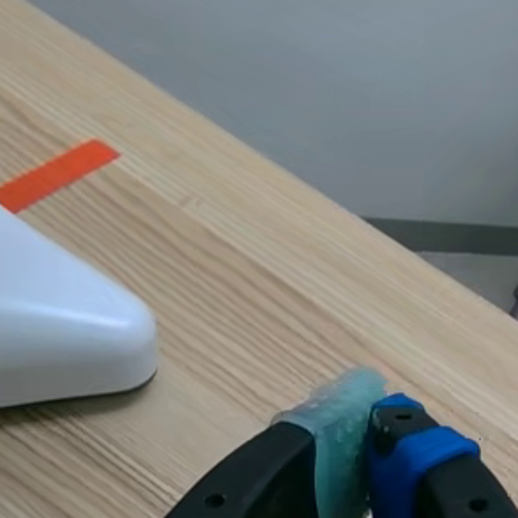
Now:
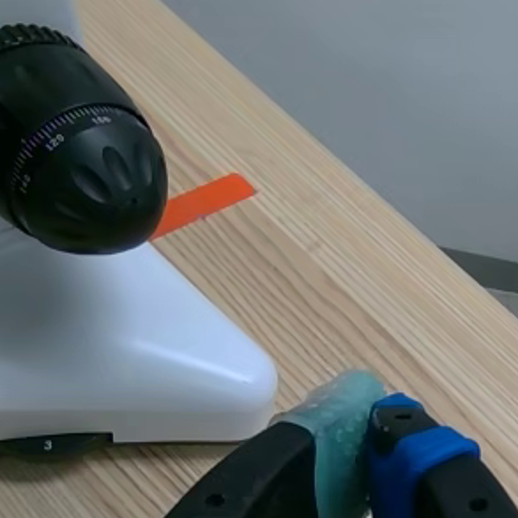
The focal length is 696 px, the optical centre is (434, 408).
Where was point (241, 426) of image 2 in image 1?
[127, 375]
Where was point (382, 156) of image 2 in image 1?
[272, 131]
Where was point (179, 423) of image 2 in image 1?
[61, 378]
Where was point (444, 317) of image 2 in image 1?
[327, 252]
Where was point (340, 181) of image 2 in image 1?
[205, 135]
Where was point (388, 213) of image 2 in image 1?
[258, 160]
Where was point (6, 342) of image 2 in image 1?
out of view
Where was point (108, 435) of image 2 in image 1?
out of view
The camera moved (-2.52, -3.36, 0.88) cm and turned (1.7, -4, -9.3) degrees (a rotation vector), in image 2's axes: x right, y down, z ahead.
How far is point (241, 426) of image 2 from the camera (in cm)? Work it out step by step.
Match in image 1: (127, 375)
Lens distortion: small
Corrected for the turn = (127, 375) rotated by (-1.7, 4, 9.3) degrees = (191, 352)
Disparity in y = 352 − 426 = -74 px
Pixels from centre = 352 − 408 = -56 px
Depth = (focal length × move down − pixels from centre × move ahead) / disparity = (696 × (-3.36) − (-56) × 0.88) / (-74) = (-2338.56 − (-49.28)) / (-74) = -2289.28 / (-74) = 30.9 cm
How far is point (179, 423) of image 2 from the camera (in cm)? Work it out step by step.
Match in image 1: (61, 378)
Lens distortion: small
Corrected for the turn = (61, 378) rotated by (-1.7, 4, 9.3) degrees = (130, 345)
Disparity in y = 345 − 423 = -78 px
Pixels from centre = 345 − 408 = -63 px
Depth = (focal length × move down − pixels from centre × move ahead) / disparity = (696 × (-3.36) − (-63) × 0.88) / (-78) = (-2338.56 − (-55.44)) / (-78) = -2283.12 / (-78) = 29.3 cm
